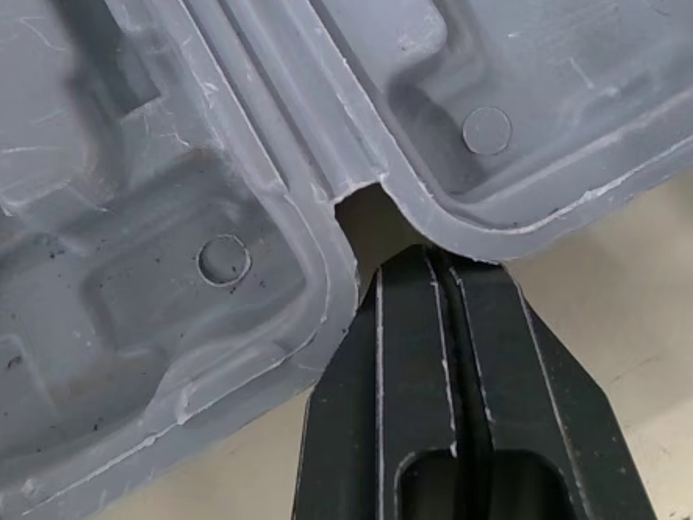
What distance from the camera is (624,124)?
82mm

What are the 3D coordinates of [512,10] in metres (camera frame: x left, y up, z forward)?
(-0.028, 0.043, 0.101)

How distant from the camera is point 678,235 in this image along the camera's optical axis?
11.1cm

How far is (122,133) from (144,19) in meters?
0.019

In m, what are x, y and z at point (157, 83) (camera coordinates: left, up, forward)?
(0.032, 0.030, 0.104)

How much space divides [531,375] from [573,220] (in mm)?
25

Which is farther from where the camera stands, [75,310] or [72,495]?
[75,310]

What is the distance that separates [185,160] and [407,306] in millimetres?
51

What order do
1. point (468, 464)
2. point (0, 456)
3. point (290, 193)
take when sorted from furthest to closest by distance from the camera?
point (0, 456) → point (290, 193) → point (468, 464)

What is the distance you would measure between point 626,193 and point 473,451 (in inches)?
1.63

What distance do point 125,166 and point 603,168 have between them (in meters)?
0.075

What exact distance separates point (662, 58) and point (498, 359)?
0.064 meters

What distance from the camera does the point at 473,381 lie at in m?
0.065

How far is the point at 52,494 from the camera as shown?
0.087 meters

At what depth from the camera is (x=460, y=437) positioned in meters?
0.061

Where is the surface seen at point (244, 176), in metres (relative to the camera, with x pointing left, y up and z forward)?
(0.014, 0.012, 0.084)

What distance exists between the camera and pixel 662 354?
0.359ft

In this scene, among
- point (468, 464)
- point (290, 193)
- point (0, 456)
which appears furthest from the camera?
point (0, 456)

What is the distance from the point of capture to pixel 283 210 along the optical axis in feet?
0.273

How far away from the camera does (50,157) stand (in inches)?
3.75

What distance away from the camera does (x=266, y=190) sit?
8.3cm

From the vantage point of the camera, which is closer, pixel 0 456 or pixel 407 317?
pixel 407 317
